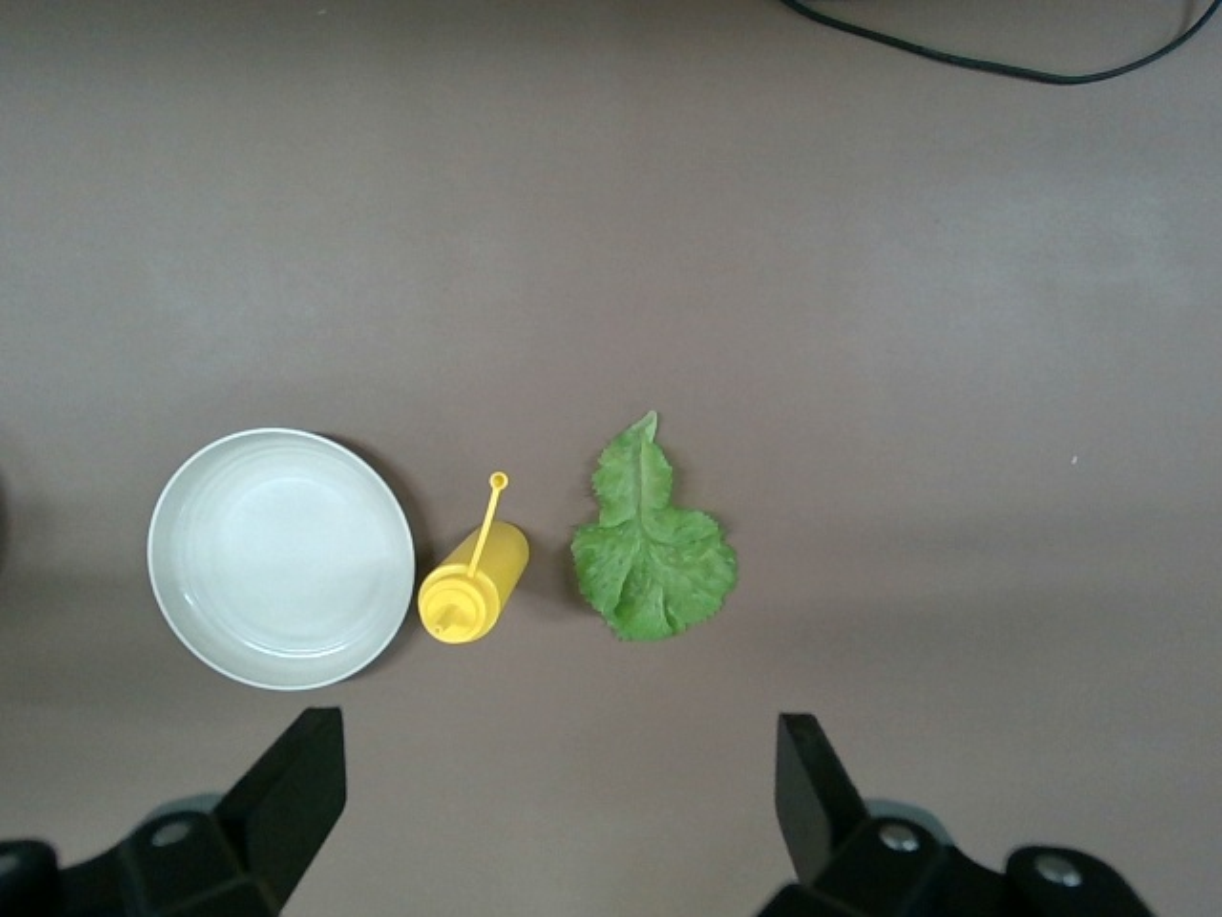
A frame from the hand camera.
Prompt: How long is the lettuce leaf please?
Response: 14.2 centimetres.

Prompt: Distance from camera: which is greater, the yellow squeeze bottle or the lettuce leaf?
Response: The lettuce leaf is the farther one.

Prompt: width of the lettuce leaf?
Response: 9.8 centimetres, roughly.

